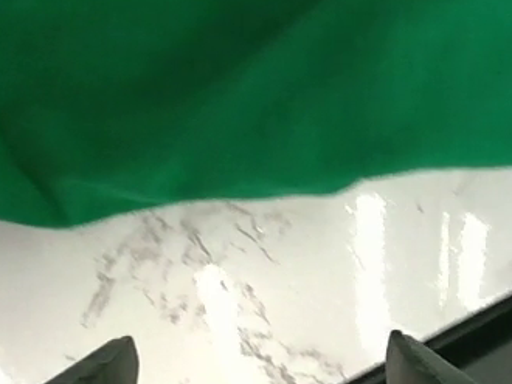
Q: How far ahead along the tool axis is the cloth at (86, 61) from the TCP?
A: 3.8 cm.
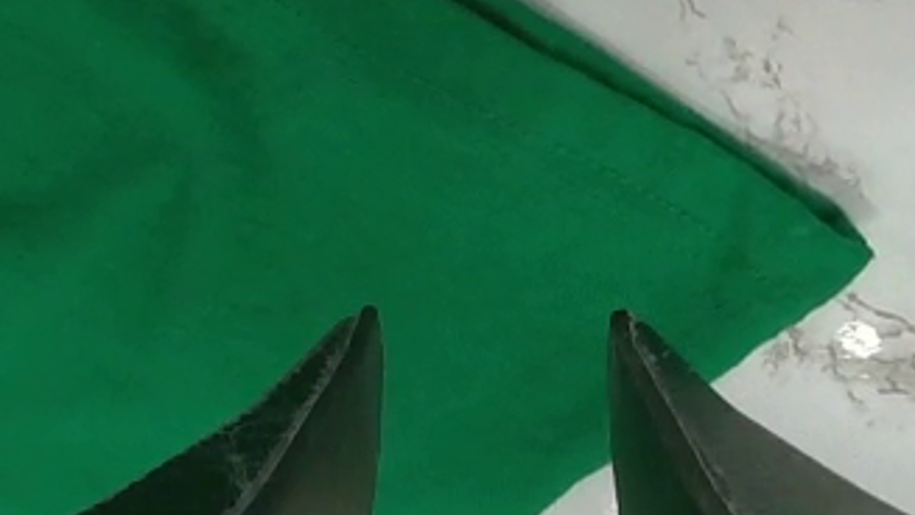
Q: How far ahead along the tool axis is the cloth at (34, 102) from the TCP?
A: 4.7 cm.
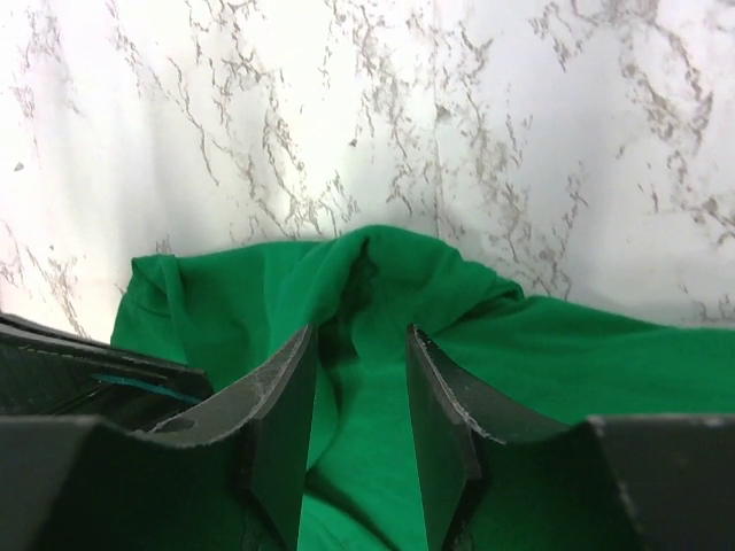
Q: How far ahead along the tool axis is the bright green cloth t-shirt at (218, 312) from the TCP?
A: 4.1 cm.
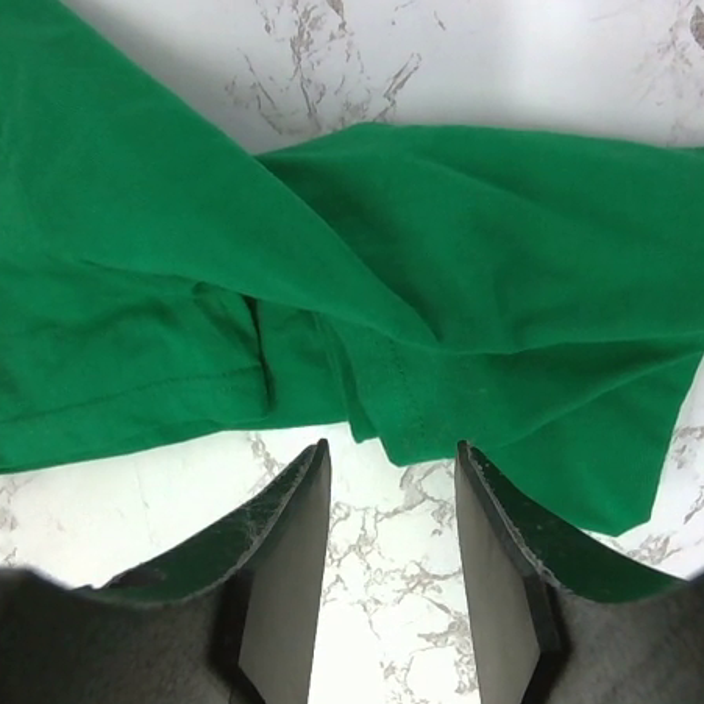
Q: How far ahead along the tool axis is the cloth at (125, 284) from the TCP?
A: 10.3 cm.
